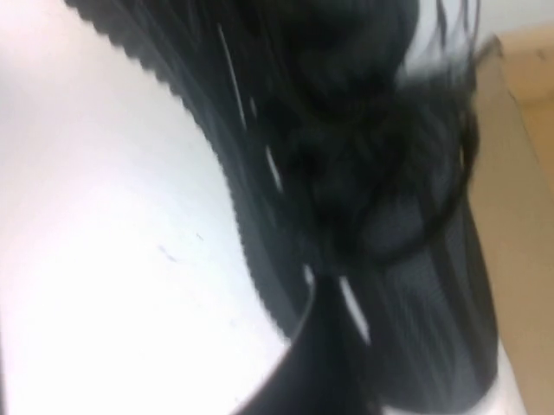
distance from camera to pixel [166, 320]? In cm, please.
40.1 cm
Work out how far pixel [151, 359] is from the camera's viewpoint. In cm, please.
39.3 cm
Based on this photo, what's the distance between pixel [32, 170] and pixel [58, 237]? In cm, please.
5.7 cm
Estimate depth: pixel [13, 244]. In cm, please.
40.1 cm
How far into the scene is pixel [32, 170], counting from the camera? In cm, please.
41.2 cm
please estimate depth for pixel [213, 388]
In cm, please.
39.1 cm
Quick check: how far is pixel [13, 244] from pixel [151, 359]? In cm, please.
13.8 cm
